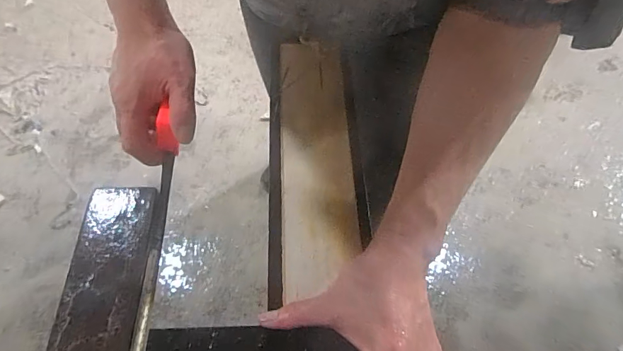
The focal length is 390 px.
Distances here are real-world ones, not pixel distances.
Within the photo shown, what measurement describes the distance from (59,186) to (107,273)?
1.084 meters

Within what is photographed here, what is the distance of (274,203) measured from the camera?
1.236 ft

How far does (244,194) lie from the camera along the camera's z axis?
4.012ft

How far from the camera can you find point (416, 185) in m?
0.312

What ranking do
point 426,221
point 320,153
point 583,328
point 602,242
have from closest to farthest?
point 426,221
point 320,153
point 583,328
point 602,242

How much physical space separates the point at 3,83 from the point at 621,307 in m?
2.070

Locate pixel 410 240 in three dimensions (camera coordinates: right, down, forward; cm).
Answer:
(7.7, 5.0, 30.2)

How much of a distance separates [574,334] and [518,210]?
0.372 meters

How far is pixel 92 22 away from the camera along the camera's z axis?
5.248 feet

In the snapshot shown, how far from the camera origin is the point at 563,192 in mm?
1270

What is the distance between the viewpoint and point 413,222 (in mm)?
304

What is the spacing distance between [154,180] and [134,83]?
37.21 inches

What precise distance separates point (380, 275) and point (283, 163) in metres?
0.158

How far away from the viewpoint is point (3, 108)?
134.0 cm

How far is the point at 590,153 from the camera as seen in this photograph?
1341 millimetres

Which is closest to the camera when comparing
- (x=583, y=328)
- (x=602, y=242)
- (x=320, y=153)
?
(x=320, y=153)

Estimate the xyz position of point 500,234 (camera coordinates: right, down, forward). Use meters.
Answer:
(0.577, 0.181, 1.200)

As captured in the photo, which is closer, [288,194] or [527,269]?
[288,194]

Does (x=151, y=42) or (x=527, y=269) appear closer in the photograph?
(x=151, y=42)

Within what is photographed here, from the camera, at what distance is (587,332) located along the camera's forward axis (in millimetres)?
1055

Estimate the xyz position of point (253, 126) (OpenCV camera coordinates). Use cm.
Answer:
(-20.1, -16.9, 135.0)

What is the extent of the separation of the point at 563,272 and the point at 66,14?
6.657ft

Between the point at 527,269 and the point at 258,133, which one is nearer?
the point at 527,269
